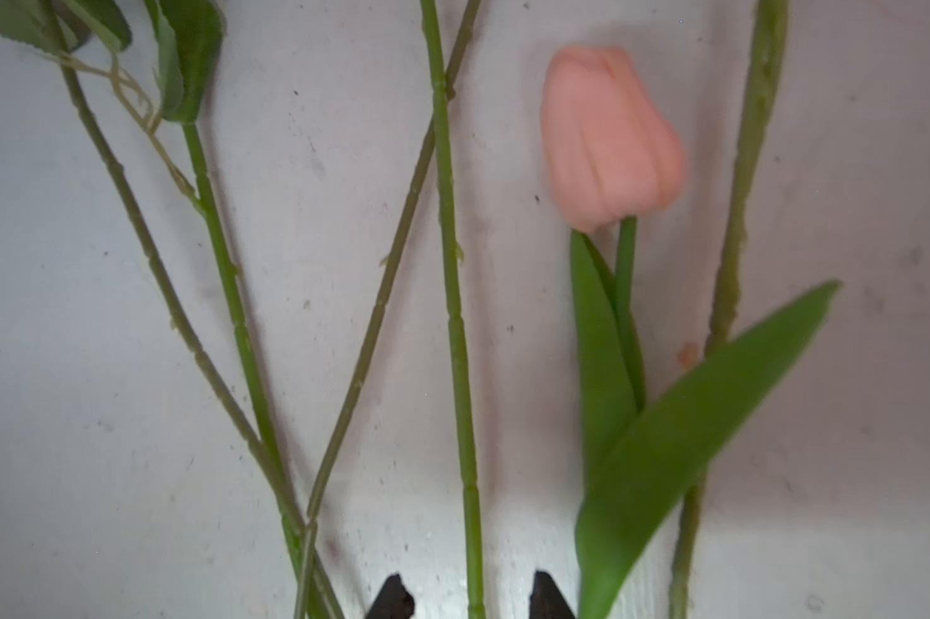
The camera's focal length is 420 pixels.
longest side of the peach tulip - 4 cm.
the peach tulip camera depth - 11 cm.
